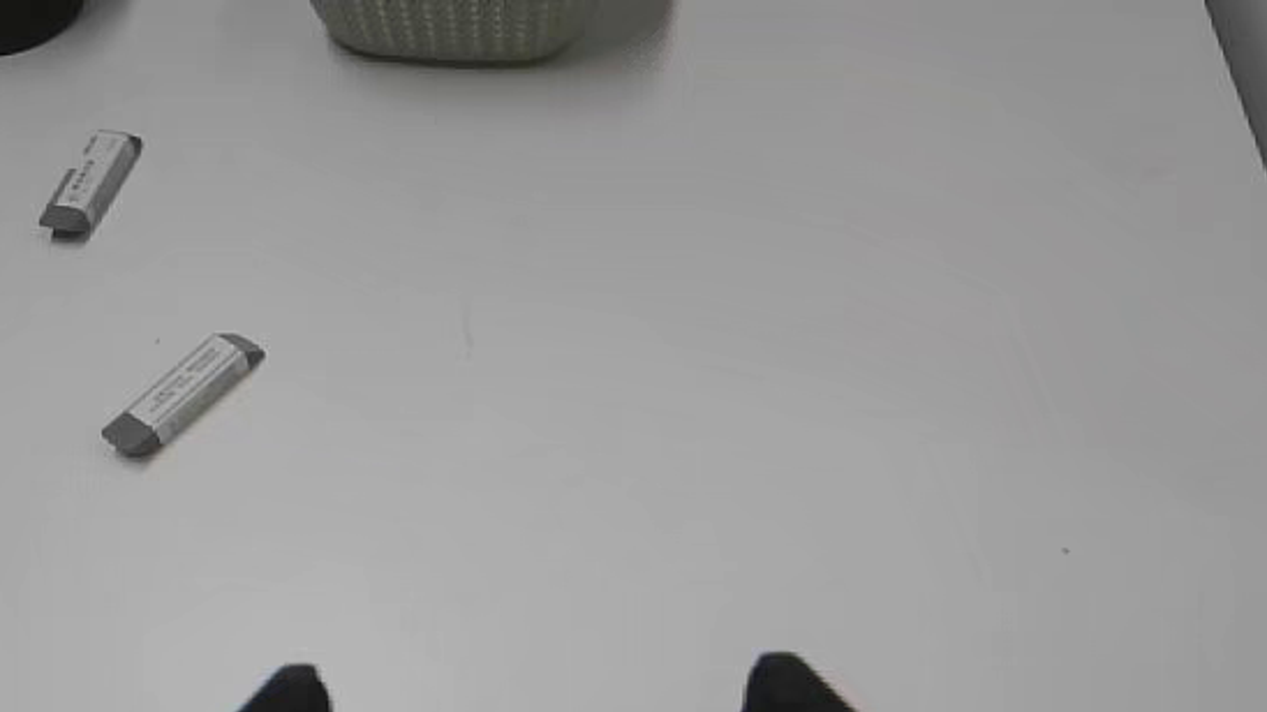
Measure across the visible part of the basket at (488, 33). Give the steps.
True size ≈ 11.0 cm
Edges: (331, 32), (581, 32)
Size in the image = 581 - 331 = 250 px
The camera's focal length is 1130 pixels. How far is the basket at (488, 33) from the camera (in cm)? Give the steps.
Distance from the camera = focal length * true size / size in the image = 1130 * 11.0 / 250 = 49.7 cm
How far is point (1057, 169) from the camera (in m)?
0.48
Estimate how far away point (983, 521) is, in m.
0.39
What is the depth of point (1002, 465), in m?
0.40
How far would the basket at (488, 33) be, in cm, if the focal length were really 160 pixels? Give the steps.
Distance from the camera = focal length * true size / size in the image = 160 * 11.0 / 250 = 7.0 cm
